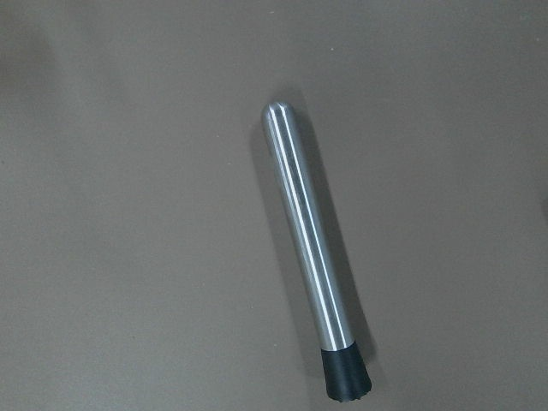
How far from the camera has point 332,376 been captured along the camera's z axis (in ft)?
0.901

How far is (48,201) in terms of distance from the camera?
0.278m

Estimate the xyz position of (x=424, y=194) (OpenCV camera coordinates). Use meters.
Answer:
(0.110, -0.010, 0.293)

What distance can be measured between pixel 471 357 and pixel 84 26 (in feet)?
1.211

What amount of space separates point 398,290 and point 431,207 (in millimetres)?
66

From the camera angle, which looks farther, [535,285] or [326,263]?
[535,285]

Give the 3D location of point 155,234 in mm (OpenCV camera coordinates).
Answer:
(-85, 19, 283)

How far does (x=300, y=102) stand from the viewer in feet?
0.934

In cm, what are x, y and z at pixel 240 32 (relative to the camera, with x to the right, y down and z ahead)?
(-2.4, -12.3, 28.0)

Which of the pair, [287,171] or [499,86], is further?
[499,86]

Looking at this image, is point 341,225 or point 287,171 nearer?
point 287,171

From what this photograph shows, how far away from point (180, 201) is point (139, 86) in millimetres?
85

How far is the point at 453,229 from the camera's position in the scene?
0.296 metres

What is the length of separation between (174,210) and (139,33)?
12.4cm

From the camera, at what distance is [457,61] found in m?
0.289

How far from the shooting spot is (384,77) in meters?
0.287

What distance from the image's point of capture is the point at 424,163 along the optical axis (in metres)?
0.292

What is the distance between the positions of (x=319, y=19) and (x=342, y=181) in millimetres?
116

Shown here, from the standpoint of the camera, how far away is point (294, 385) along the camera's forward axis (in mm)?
294

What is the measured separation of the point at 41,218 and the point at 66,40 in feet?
0.408

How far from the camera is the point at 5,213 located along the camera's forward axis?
276 millimetres
